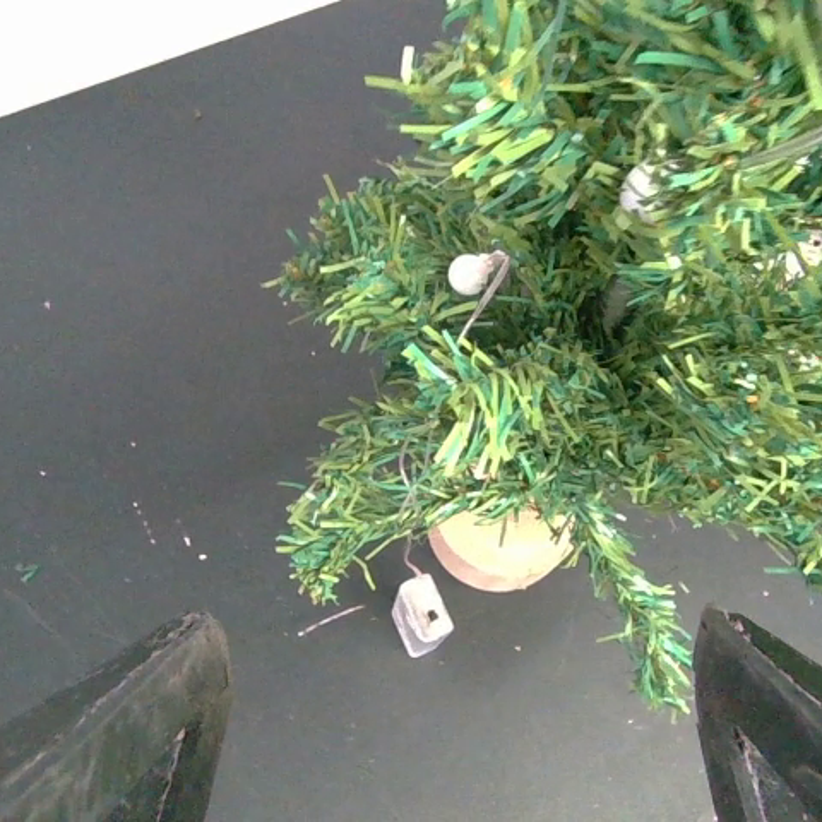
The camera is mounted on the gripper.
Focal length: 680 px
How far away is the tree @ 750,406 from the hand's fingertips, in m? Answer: Around 0.088 m to the tree @ 750,406.
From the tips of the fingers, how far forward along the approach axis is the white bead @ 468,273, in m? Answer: About 0.180 m along the axis.
